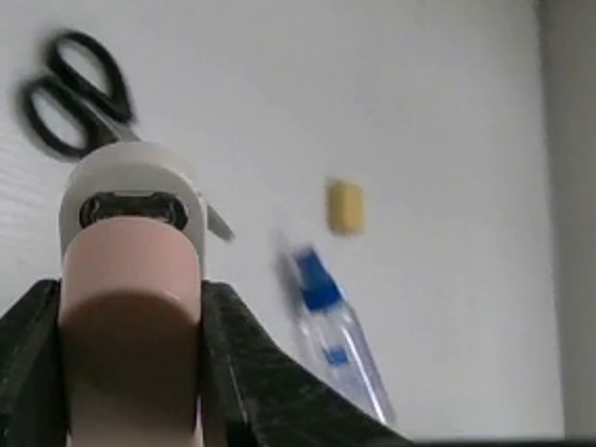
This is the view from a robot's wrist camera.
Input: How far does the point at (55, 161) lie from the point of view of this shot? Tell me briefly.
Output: About 15.2 inches from the camera.
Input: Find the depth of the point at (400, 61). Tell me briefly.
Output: 26.7 inches or so.
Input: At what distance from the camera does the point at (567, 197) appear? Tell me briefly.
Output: 37.4 inches or so.
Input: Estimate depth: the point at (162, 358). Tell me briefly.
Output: Estimated at 4.9 inches.
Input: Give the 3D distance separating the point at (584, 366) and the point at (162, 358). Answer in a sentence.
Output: They're about 33.8 inches apart.
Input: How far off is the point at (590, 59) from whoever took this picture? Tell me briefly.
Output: Roughly 38.7 inches from the viewpoint.
